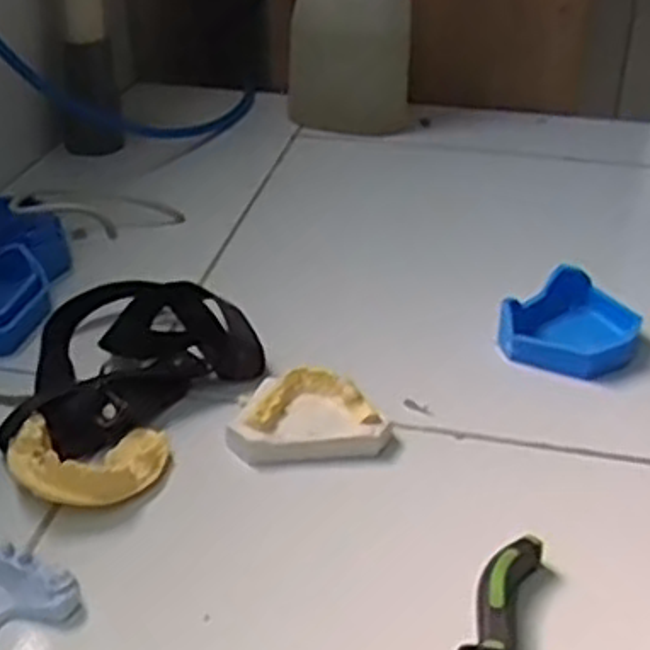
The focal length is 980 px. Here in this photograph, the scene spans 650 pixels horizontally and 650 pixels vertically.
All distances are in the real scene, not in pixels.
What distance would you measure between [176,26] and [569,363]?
0.539 m

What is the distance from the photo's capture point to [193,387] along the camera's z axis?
521mm

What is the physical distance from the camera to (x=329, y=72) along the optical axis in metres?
0.828

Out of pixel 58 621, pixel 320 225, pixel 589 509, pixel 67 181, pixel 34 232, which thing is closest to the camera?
pixel 58 621

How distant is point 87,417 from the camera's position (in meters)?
0.465

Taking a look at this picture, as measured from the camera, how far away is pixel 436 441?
487mm

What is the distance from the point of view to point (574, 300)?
1.925ft

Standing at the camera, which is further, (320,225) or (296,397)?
(320,225)

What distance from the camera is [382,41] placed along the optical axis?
0.799m

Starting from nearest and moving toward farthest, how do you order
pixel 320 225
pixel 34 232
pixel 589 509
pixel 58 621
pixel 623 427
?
pixel 58 621 < pixel 589 509 < pixel 34 232 < pixel 320 225 < pixel 623 427

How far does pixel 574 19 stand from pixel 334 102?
210 mm

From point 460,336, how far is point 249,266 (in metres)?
0.213

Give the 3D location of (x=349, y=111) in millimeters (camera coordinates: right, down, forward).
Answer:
(21, -184, 843)

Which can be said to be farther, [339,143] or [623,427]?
[623,427]

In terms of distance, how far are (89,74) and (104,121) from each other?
0.040 m

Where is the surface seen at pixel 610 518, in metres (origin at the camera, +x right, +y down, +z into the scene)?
(0.126, 0.085, 0.450)

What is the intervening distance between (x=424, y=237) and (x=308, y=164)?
0.124 metres

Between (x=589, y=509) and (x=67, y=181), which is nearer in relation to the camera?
(x=589, y=509)

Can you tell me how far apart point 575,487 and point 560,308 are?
0.498ft

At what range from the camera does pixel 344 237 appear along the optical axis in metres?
0.898

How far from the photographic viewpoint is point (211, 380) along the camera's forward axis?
52.6 cm

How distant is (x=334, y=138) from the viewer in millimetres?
857

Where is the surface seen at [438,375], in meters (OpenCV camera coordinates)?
(0.108, 0.048, 0.953)
